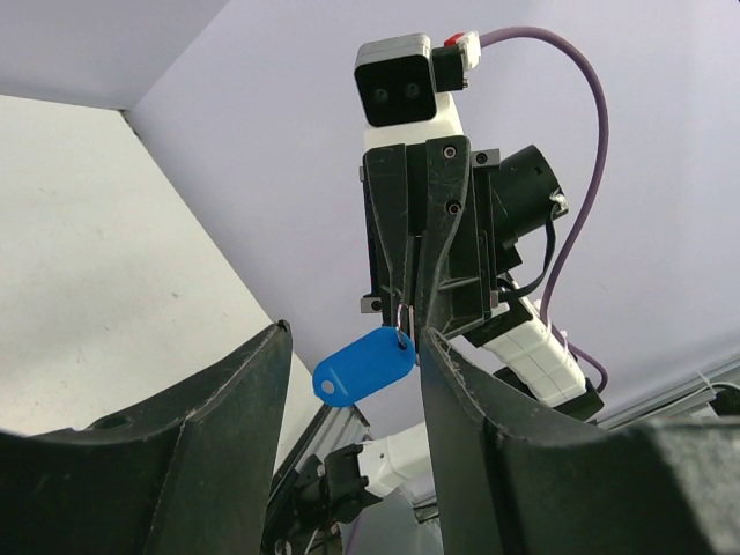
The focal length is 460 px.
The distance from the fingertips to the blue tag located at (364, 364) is 1.0 inches.
